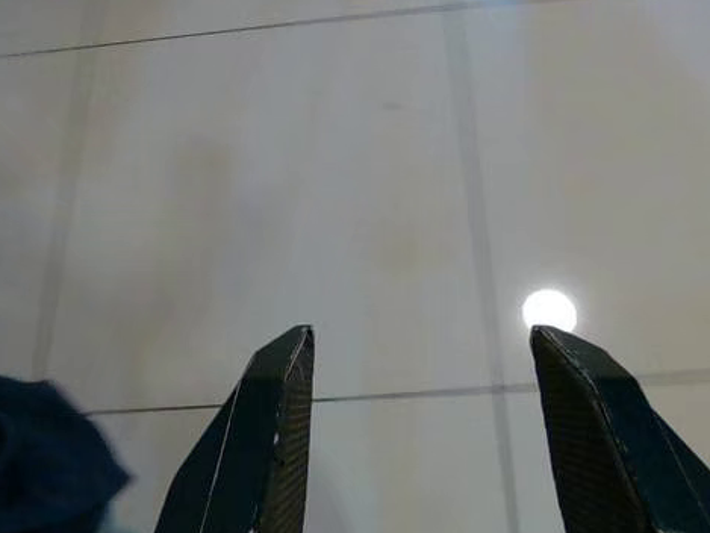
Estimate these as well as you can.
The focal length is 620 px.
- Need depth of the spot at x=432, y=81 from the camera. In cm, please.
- 92.7 cm.
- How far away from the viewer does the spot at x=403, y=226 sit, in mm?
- 849 mm.
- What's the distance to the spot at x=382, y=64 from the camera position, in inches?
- 37.3 in.
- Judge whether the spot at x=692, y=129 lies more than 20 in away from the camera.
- Yep.
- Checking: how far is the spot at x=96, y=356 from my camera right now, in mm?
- 842 mm.
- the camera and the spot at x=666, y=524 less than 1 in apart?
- Nope.
